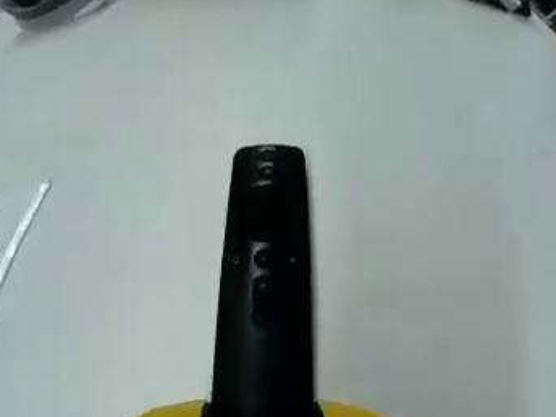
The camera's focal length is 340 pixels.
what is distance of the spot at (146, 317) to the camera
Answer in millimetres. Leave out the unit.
138

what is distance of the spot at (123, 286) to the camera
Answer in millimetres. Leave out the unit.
146

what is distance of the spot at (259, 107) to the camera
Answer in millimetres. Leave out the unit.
217

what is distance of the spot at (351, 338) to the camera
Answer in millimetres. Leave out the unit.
133

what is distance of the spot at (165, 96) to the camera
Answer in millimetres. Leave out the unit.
228

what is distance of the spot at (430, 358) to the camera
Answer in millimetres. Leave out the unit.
127

